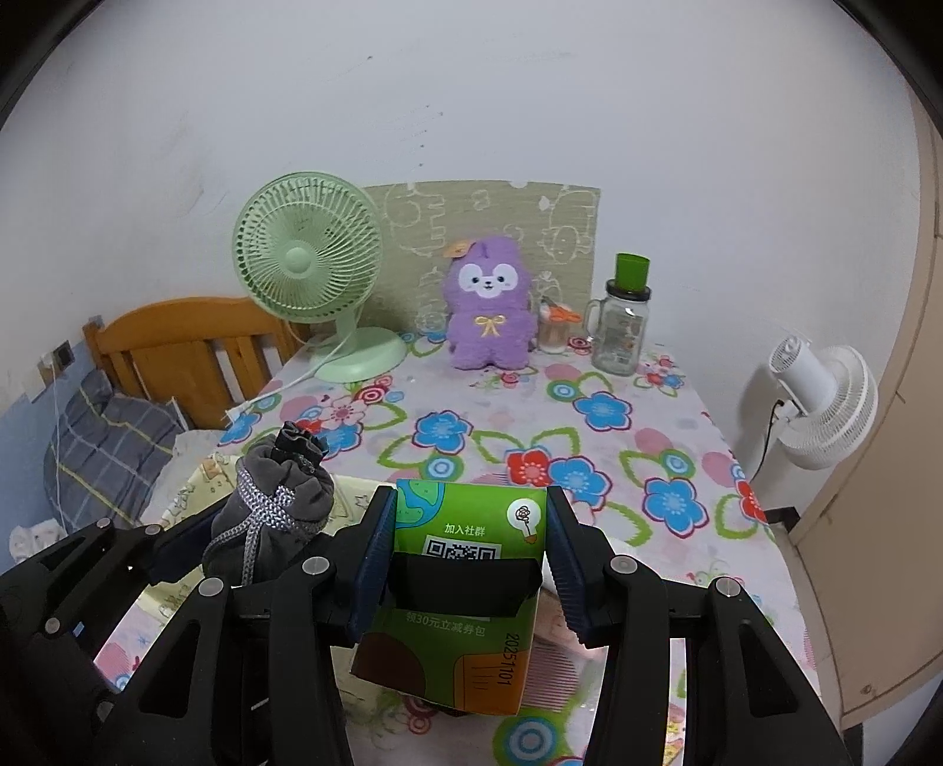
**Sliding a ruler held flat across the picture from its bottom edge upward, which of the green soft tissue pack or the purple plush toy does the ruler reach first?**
the green soft tissue pack

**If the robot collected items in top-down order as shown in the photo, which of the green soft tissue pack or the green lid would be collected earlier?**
the green lid

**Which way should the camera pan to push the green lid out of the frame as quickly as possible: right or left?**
left

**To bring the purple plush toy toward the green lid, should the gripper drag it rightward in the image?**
yes

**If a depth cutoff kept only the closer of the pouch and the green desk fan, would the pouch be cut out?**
no

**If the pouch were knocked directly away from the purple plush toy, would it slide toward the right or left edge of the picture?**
left

